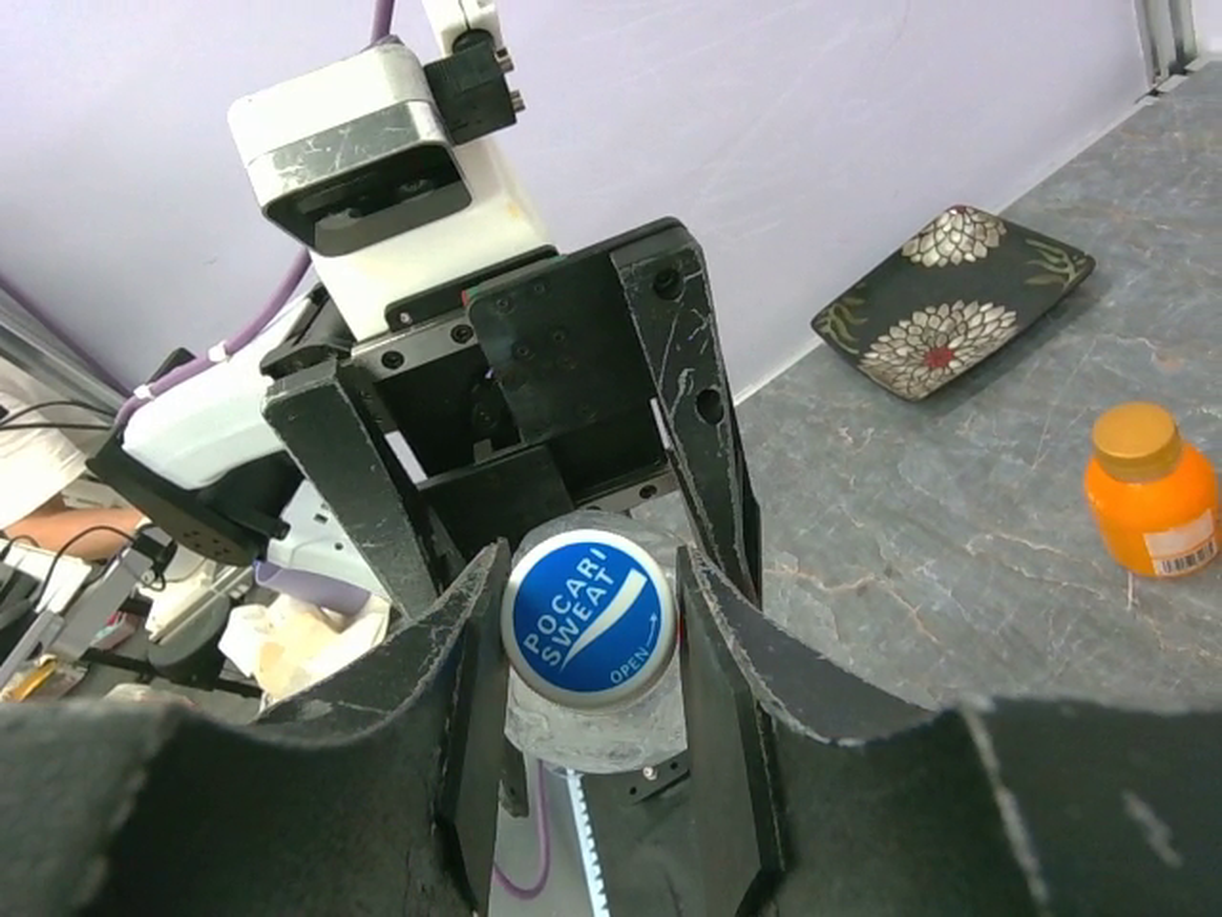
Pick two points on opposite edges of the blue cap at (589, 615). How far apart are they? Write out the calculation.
Physical span ≈ 2.9 cm
Endpoints: (589, 530), (589, 707)
Apparent span = 707 − 530 = 177 px
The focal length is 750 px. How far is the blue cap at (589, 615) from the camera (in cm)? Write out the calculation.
Depth = focal length × physical span ÷ apparent span = 750 × 2.9 ÷ 177 = 12.3 cm
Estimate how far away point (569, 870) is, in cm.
58.6
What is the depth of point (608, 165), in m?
0.699
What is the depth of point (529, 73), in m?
0.640
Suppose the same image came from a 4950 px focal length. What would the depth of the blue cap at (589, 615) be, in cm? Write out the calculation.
Depth = focal length × physical span ÷ apparent span = 4950 × 2.9 ÷ 177 = 81.1 cm
